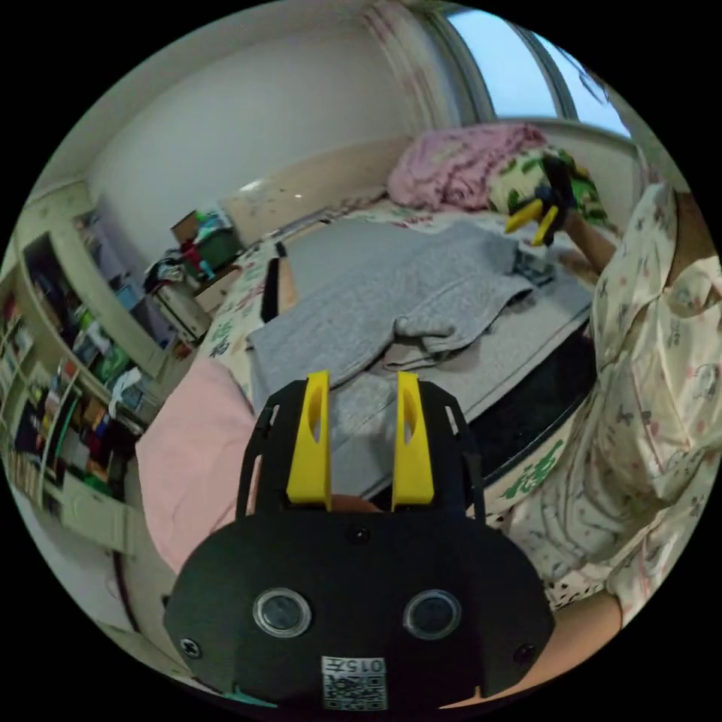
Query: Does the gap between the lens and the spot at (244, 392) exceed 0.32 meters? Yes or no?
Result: yes
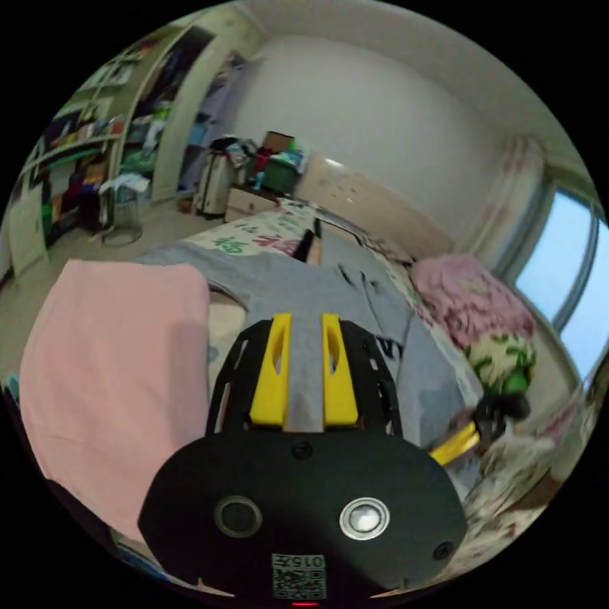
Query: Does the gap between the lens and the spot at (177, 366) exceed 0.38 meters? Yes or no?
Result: no
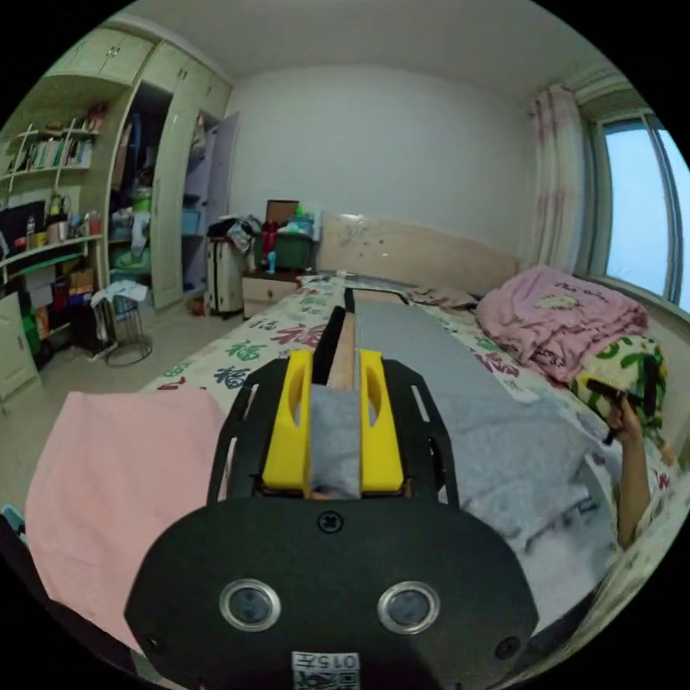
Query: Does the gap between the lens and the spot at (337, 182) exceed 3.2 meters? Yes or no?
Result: no
